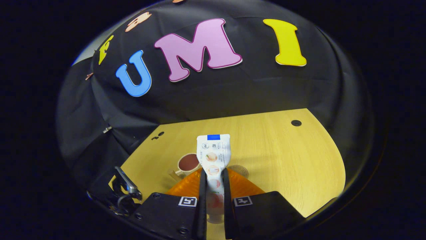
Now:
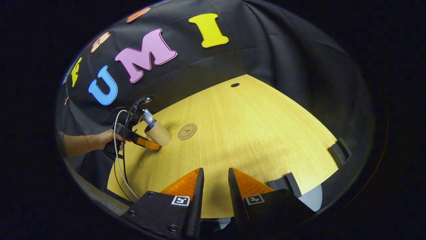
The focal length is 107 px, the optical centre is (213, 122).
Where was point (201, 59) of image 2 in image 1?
[269, 77]
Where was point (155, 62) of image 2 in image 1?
[210, 63]
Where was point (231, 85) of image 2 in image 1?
[292, 121]
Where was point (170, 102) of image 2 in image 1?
[213, 116]
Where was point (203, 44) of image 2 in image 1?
[277, 59]
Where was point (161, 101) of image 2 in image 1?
[203, 111]
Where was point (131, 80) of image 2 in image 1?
[172, 78]
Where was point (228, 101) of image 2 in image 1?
[291, 147]
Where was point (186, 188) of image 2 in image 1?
on the gripper
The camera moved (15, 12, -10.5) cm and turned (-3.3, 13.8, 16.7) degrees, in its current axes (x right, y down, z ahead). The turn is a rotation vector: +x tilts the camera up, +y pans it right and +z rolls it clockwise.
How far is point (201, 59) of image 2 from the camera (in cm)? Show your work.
In image 1: (269, 77)
Lens distortion: too large to triangulate
Estimated depth ≈ 53.5 cm
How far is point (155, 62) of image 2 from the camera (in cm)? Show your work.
In image 1: (210, 63)
Lens distortion: too large to triangulate
Estimated depth ≈ 47.7 cm
